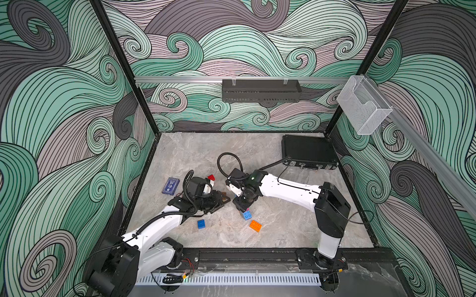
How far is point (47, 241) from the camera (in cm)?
54.9
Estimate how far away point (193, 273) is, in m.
0.712
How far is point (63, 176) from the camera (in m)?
0.601
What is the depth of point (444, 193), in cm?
58.7
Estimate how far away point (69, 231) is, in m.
0.620
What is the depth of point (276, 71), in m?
0.954
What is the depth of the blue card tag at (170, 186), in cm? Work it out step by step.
Physical size ≈ 9.4 cm
Edges: (167, 194), (174, 177)
Size in the image = sqrt((174 - 167)^2 + (194 - 177)^2) = 18 px
Focal length ≈ 180 px
Depth = focal length * physical size / size in the image = 180 * 9.4 / 18 = 94.0 cm
